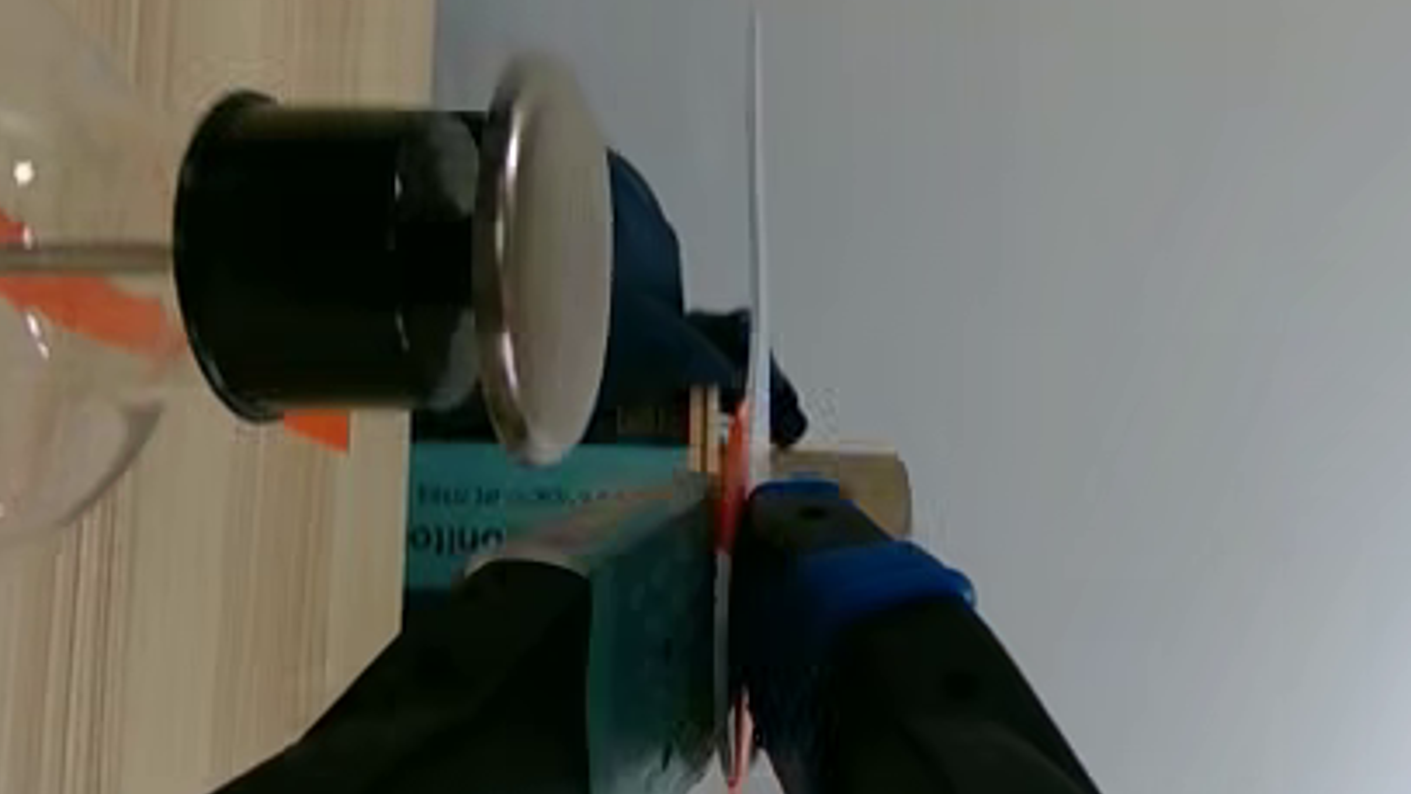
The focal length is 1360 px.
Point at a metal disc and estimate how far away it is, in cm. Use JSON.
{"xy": [542, 237], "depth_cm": 15.0}
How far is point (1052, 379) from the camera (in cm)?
115.3
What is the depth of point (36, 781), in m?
0.301
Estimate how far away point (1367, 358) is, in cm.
113.3
